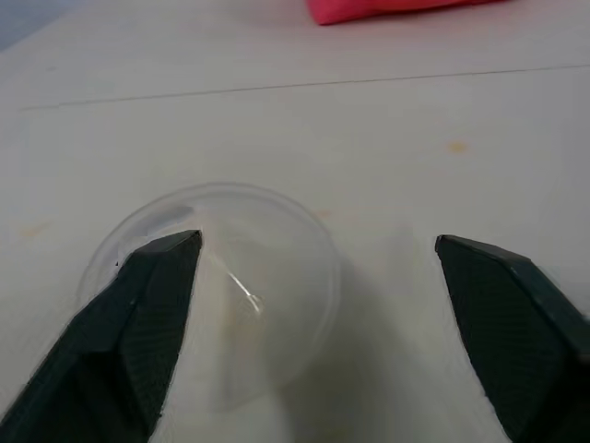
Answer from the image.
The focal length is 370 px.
1. Range to pixel (231,389)? (Unit: millimetres)
~111 mm
2. Which one is less deep in the scene, pixel (134,275) or pixel (422,333)?
Pixel (134,275)
3. Which is nearest the camera out of pixel (135,428) and pixel (269,323)?
Pixel (135,428)
4. How far is pixel (231,389) to pixel (264,378)? (Unit: millimetres)
~10 mm
